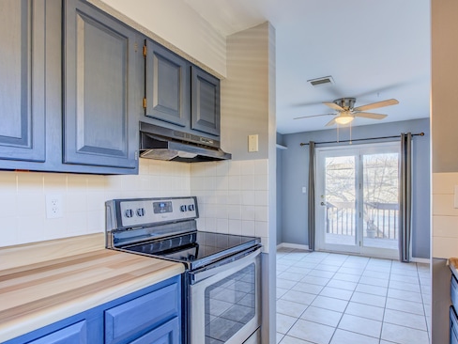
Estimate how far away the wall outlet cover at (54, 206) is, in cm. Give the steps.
Endpoints: (53, 194), (53, 218)
Physical size ~ 12.4 cm
Size in the image = 218 - 194 = 24 px
Focal length ~ 280 px
Depth = focal length * physical size / size in the image = 280 * 12.4 / 24 = 144.7 cm
